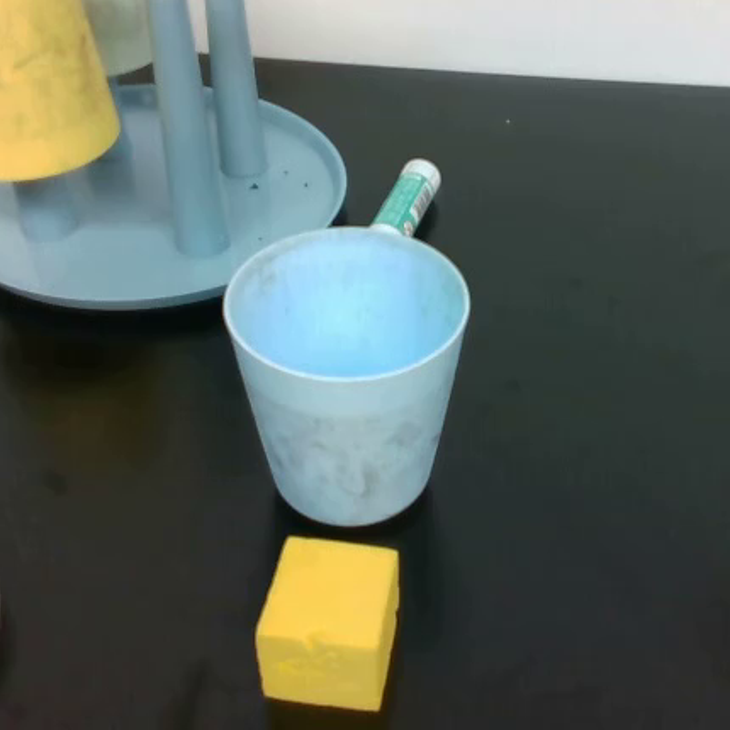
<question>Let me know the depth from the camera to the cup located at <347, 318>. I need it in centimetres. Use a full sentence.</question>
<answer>In camera coordinates, the cup located at <347, 318> has a depth of 36.6 cm.</answer>
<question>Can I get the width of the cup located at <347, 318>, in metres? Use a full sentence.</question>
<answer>The real width of the cup located at <347, 318> is roughly 0.067 m.</answer>
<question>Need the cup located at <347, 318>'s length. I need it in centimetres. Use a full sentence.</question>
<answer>Judging from the image, the cup located at <347, 318> is about 10.0 cm long.</answer>
